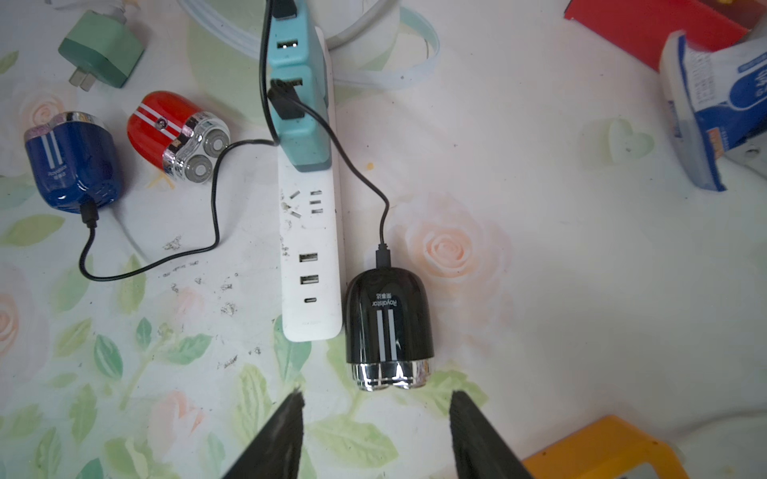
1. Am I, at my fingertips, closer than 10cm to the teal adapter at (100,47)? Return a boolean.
false
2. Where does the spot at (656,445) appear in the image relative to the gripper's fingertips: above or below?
below
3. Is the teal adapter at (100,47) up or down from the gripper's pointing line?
up
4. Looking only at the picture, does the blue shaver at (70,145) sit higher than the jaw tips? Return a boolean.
true
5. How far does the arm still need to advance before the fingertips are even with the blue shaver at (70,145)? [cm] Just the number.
15.2
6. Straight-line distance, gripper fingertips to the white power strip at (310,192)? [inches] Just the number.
5.5
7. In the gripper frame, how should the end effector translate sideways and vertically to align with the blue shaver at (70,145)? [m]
left 0.235, up 0.064
